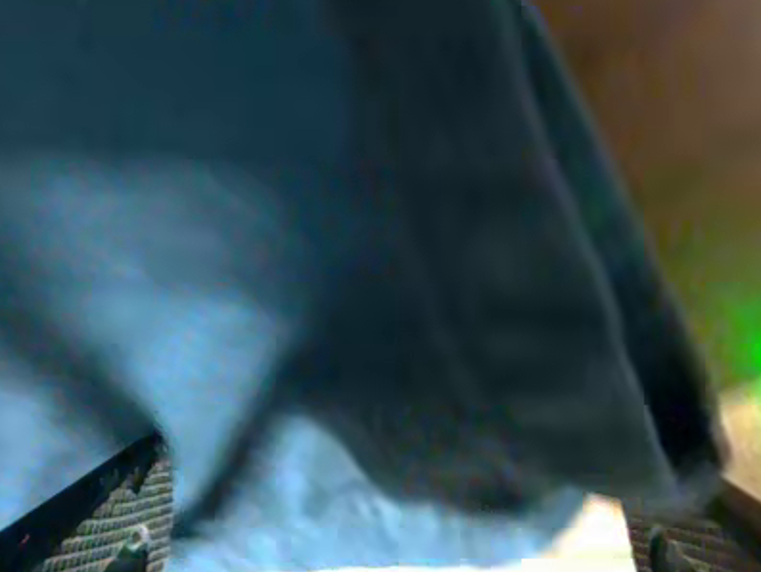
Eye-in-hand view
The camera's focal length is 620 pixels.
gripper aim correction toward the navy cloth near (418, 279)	0.003 m to the right and 0.040 m up
